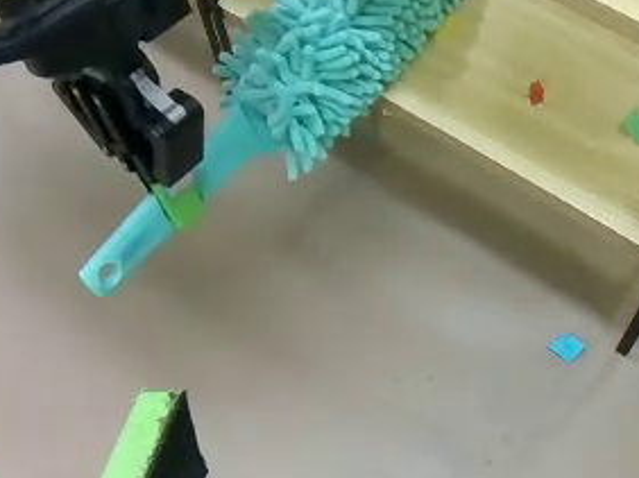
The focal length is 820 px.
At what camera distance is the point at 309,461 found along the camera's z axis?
616mm

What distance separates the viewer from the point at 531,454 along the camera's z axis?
1.953 ft

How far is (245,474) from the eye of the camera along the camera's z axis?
0.62 meters

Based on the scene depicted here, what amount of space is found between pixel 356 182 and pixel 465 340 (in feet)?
0.58

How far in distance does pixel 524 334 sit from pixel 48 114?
51.5 cm

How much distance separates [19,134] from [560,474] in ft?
1.98

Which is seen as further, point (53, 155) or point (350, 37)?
point (53, 155)

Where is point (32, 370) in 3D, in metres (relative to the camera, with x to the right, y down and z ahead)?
(-0.250, 0.115, 0.679)

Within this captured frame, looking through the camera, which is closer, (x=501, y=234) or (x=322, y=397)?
(x=322, y=397)

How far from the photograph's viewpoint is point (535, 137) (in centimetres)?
54.1

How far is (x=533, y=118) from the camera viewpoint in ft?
1.79

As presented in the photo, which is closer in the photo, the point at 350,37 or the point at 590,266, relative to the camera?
the point at 350,37

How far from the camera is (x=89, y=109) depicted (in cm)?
44.4

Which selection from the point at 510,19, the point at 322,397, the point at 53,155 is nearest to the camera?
the point at 510,19

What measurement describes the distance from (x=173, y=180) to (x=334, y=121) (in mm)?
129

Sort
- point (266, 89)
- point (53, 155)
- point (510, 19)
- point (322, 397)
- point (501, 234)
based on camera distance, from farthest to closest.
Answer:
point (53, 155), point (501, 234), point (322, 397), point (510, 19), point (266, 89)

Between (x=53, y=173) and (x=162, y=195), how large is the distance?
34.8 centimetres

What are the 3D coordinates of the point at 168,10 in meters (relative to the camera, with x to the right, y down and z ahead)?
(-0.081, -0.119, 0.415)

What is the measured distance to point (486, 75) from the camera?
570mm

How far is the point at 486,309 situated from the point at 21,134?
49.1 cm

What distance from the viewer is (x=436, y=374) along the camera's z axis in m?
0.64

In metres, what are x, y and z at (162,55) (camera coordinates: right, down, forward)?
(-0.165, -0.188, 0.824)

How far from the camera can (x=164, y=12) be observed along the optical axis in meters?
0.41
